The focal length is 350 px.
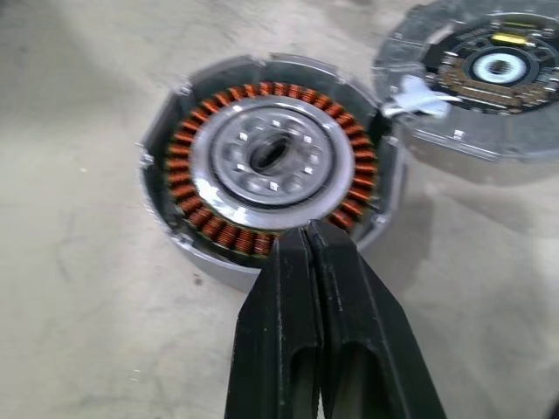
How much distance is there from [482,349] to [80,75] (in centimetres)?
20.8

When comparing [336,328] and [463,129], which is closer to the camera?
[336,328]

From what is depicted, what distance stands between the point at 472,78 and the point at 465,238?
0.205ft

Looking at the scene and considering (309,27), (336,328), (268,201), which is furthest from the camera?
(309,27)

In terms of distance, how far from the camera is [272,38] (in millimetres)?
183

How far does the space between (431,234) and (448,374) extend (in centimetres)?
4.9

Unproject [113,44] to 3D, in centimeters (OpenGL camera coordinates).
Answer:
(-8.5, 8.7, -18.0)

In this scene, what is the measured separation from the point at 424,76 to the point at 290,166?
6.5cm

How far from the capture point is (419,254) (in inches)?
5.06

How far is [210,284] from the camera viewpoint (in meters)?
0.123

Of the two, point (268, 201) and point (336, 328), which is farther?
point (268, 201)

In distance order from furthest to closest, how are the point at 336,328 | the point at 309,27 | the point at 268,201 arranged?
the point at 309,27 → the point at 268,201 → the point at 336,328

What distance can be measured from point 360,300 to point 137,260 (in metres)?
0.091

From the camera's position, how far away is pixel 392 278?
0.125m

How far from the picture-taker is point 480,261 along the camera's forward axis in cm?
12.8

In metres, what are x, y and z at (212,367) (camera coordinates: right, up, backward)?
(-0.020, -0.051, -0.111)

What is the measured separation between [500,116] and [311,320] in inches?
4.27

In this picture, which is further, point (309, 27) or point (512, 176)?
point (309, 27)

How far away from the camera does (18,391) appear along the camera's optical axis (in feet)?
0.351

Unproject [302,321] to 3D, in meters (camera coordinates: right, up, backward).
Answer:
(0.005, -0.020, -0.061)

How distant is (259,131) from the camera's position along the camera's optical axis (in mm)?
128

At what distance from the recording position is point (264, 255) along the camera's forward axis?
115 mm

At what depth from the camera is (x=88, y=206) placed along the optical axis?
136mm
